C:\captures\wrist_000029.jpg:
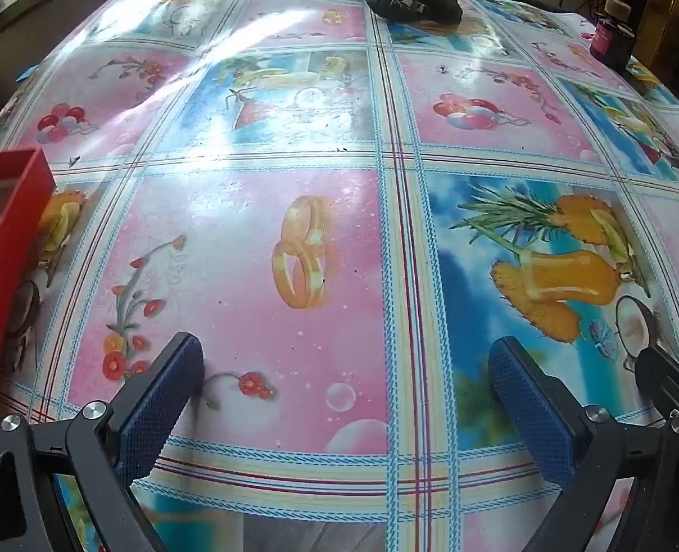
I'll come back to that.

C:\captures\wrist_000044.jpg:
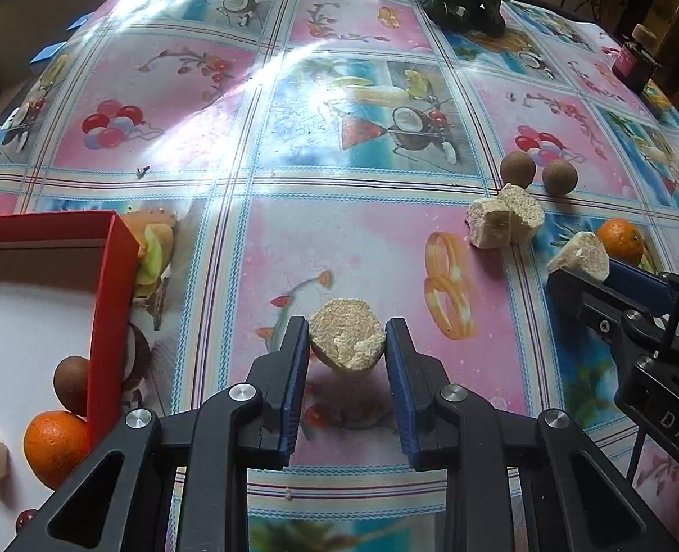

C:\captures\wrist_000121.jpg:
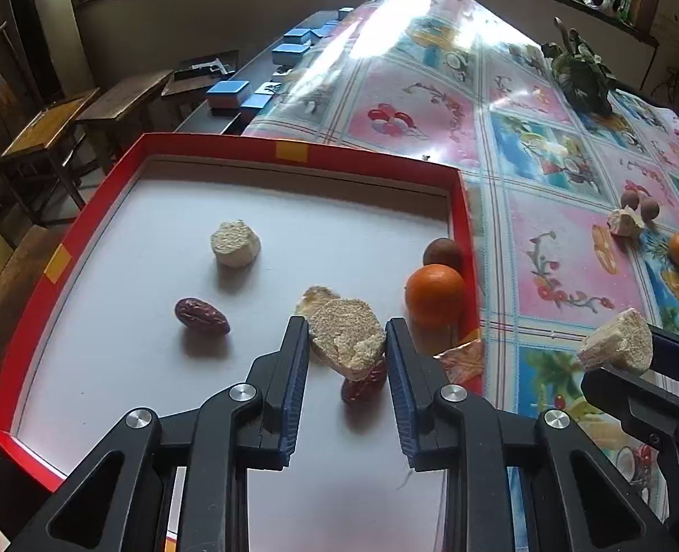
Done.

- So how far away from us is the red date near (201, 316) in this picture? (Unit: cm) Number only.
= 17.1
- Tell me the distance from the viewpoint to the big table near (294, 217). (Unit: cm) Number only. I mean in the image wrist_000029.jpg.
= 14.6
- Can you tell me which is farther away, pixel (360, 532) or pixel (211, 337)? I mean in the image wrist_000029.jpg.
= pixel (211, 337)
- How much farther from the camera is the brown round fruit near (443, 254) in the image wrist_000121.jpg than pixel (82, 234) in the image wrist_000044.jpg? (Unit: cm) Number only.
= 6.2
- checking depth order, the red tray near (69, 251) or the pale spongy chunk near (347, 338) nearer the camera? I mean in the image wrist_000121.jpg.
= pale spongy chunk
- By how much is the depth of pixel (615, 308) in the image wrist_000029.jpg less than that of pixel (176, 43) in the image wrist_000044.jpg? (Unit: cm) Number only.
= 7.9
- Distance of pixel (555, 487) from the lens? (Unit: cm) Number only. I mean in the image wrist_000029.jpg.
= 8.7
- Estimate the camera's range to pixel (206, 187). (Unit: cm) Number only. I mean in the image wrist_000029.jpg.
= 15.7
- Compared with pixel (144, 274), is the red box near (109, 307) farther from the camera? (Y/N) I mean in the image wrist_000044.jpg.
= N
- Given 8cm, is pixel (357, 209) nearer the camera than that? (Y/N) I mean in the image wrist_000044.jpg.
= N
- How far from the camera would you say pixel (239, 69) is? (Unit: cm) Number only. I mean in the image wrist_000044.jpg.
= 21.7
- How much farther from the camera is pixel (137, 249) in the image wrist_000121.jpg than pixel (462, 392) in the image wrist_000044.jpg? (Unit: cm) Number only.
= 13.1
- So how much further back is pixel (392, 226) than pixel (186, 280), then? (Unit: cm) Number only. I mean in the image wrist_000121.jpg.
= 3.2
